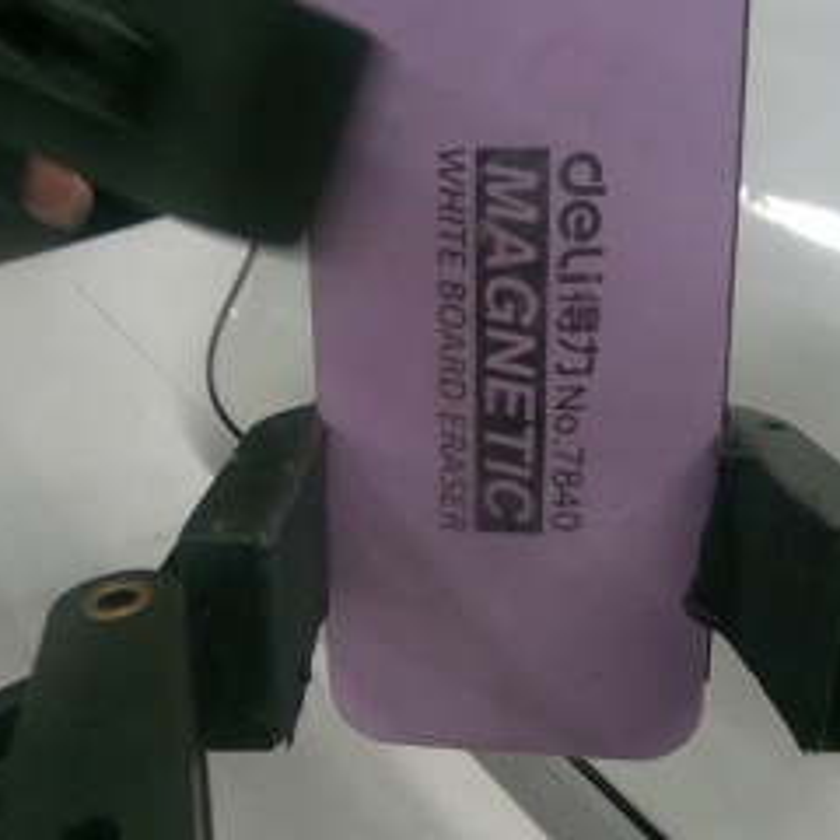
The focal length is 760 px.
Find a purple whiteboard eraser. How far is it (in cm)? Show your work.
Location: (470, 666)
Opposite edges: (320, 360), (722, 381)
Size in pixels = √((722 − 320)² + (381 − 360)²) = 403 px
Physical size ≈ 4.8 cm
Distance = focal length × physical size ÷ size in pixels = 760 × 4.8 ÷ 403 = 9.1 cm
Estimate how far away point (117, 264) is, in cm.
42.3
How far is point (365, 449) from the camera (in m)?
0.10
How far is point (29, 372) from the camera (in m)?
0.34
